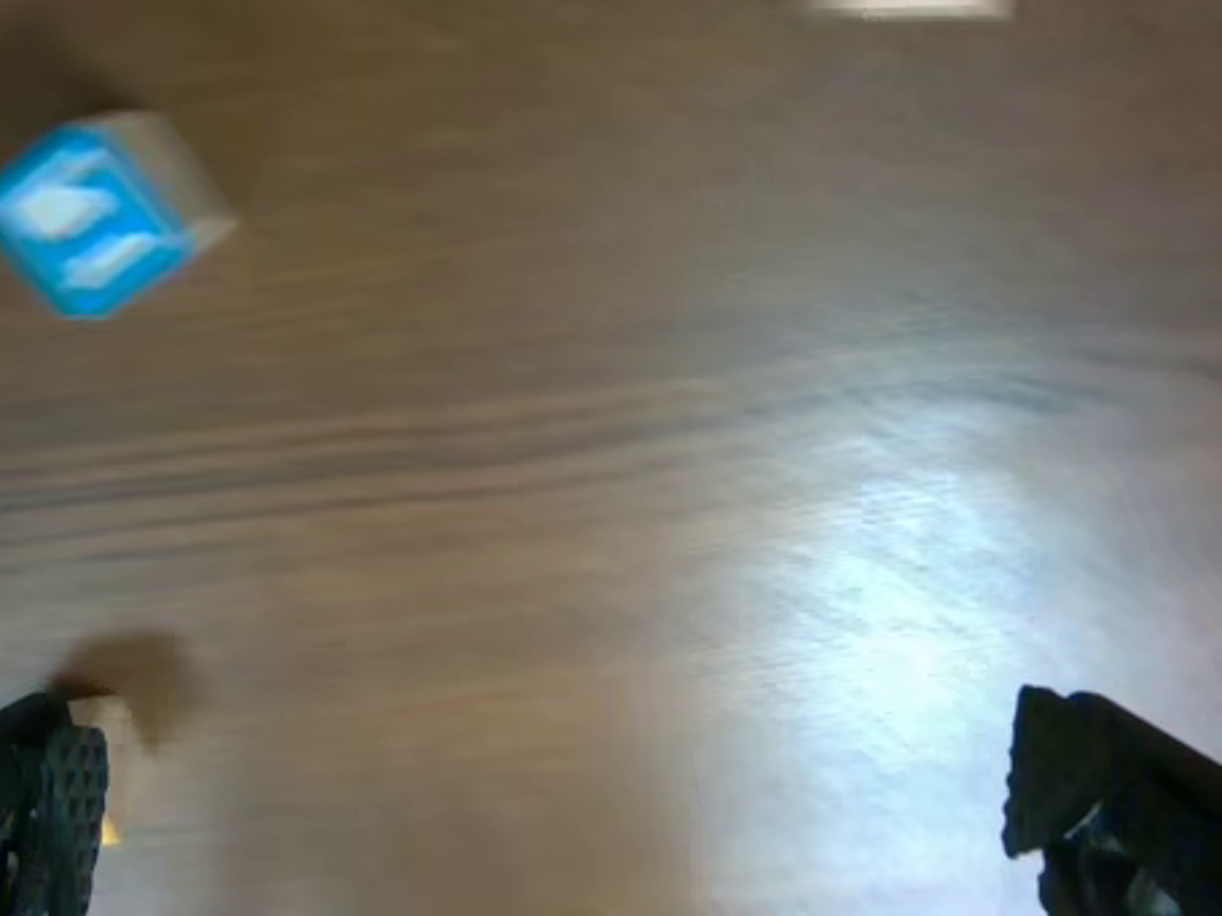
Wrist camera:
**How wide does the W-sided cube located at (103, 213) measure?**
I'd put it at 0.043m.

